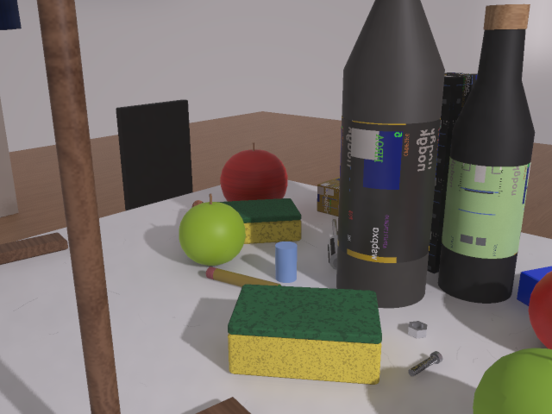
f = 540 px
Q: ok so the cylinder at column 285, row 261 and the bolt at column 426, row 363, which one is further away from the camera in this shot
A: The cylinder
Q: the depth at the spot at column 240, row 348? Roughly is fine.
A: 14 inches
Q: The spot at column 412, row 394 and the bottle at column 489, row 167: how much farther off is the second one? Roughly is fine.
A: 3 inches
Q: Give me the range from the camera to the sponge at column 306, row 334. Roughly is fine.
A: 13 inches
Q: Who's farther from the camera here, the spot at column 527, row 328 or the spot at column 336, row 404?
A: The spot at column 527, row 328
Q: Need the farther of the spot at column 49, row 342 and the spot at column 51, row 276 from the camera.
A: The spot at column 51, row 276
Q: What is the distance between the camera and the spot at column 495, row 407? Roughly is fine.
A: 10 inches
